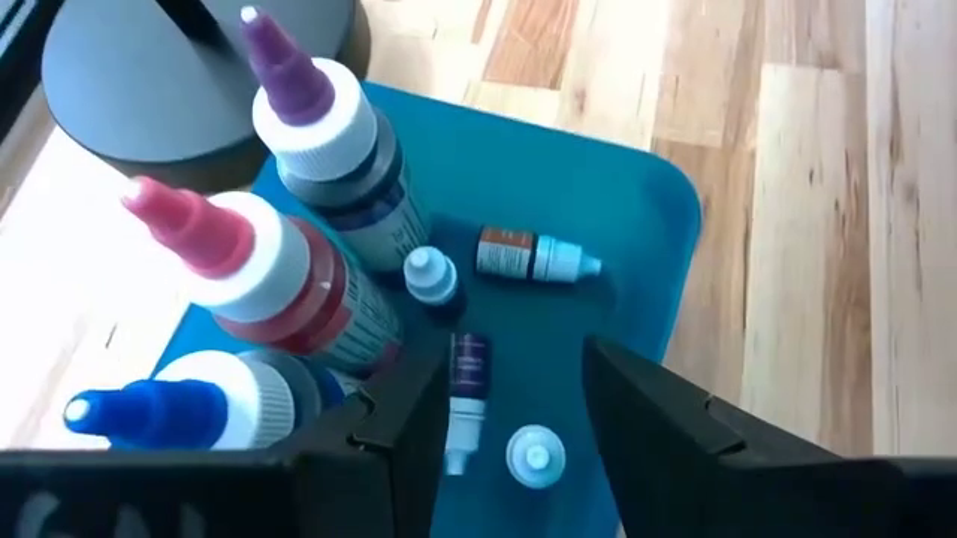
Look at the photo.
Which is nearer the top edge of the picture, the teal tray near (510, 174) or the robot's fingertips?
The teal tray near (510, 174) is nearer the top of the picture than the robot's fingertips.
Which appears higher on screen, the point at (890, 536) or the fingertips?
The fingertips are higher in the photo.
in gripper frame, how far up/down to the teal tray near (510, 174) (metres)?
It's 0.031m up.
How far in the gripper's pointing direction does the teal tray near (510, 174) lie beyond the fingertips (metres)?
The teal tray near (510, 174) is 0.073m ahead.
